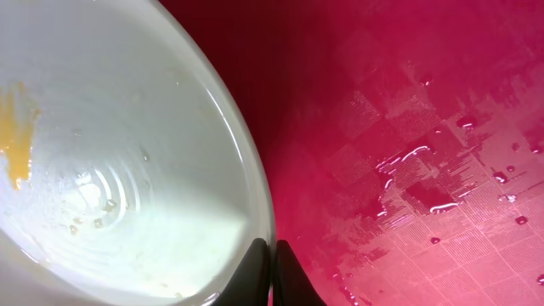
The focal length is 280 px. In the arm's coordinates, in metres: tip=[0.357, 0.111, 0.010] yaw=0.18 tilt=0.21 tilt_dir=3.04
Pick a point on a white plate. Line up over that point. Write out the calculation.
White plate: pixel (134, 217)
Going straight down, the gripper lands at: (277, 226)
Offset right in the image: about -0.059 m
Offset up in the image: about 0.000 m
Image right, in the arm's axes = (cos(yaw), sin(yaw)) = (cos(0.18), sin(0.18)) = (0.984, 0.179)
Image up, in the arm's axes = (-sin(yaw), cos(yaw)) = (-0.179, 0.984)
Move = offset right * image right + offset up * image up = -0.059 * (0.984, 0.179) + 0.000 * (-0.179, 0.984) = (-0.058, -0.011) m
Target = tip + move = (0.357, 0.111) + (-0.058, -0.011) = (0.299, 0.100) m
Length of the move = sqrt((-0.058)^2 + (-0.011)^2) = 0.059 m
Lined up already (within 0.02 m)? 0.059 >= 0.02, so no
